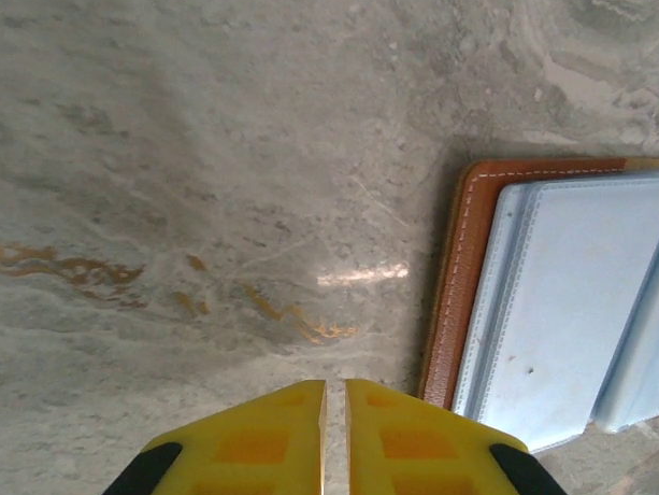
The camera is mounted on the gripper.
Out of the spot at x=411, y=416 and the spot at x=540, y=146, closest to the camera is the spot at x=411, y=416.
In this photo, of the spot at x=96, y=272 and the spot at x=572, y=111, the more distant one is the spot at x=572, y=111.
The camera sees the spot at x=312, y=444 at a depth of 63 mm.
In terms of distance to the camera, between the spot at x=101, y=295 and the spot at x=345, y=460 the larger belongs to the spot at x=345, y=460.
